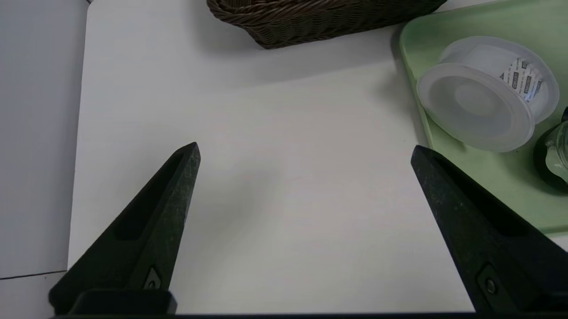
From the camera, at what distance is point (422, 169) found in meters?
0.115

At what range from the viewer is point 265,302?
0.290 m

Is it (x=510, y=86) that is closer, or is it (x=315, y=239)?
(x=510, y=86)

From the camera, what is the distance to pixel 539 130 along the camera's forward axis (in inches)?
11.81

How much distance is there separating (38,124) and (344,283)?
0.395 m

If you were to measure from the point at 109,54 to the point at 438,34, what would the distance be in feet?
1.459

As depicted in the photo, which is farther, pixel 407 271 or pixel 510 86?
pixel 407 271

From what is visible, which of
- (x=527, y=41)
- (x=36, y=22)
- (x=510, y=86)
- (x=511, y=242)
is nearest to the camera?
(x=511, y=242)

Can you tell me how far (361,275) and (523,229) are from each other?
0.230 meters

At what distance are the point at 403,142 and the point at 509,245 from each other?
260mm

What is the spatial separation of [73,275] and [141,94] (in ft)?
1.206

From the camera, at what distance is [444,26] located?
348mm

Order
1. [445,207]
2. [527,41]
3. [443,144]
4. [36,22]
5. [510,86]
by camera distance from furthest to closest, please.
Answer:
[36,22]
[527,41]
[443,144]
[510,86]
[445,207]

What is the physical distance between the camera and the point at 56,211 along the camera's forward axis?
0.345m

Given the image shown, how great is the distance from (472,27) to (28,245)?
1.860ft

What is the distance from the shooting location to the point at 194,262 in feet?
1.019

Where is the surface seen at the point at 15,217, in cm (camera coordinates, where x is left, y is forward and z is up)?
(28.2, 29.8, -5.9)

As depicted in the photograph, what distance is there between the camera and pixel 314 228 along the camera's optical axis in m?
0.304

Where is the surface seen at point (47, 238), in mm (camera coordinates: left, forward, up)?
(274, 328, -89)

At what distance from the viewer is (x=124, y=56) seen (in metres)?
0.405

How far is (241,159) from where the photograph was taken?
0.337 meters

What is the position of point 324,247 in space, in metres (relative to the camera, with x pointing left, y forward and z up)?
(-0.043, 0.297, -0.089)

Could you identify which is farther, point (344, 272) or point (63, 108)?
point (63, 108)
